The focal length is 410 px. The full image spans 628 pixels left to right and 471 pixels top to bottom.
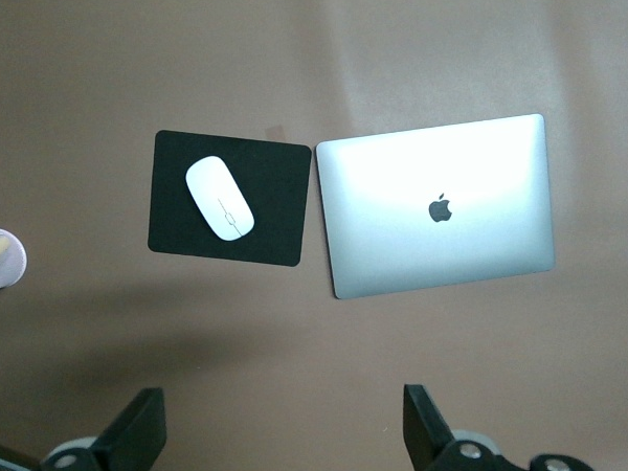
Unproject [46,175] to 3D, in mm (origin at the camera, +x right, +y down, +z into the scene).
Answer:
(-353, -80, 531)

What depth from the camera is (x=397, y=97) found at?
0.533 metres

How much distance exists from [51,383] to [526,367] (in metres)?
0.666

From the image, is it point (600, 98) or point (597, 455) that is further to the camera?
point (597, 455)

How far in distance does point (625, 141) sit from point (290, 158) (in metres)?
0.449

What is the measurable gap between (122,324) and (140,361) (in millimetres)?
57

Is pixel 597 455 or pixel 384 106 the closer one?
pixel 384 106

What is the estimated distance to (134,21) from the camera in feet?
1.699

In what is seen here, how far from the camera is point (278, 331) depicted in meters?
0.555

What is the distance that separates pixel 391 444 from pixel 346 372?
4.99 inches

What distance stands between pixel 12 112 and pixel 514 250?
689mm

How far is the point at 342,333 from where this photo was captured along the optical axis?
55.7cm

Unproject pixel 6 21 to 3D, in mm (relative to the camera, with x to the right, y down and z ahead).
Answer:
(-390, -272, 515)

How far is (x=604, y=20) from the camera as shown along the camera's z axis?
1.738ft

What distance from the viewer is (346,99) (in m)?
0.532

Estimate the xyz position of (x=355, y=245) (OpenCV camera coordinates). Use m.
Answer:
(0.055, 0.013, 0.542)

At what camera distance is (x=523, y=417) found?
1.878ft

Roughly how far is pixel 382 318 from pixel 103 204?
15.99 inches

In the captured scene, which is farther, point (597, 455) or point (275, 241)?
point (597, 455)

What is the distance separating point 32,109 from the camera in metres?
0.524

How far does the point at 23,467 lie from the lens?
546mm
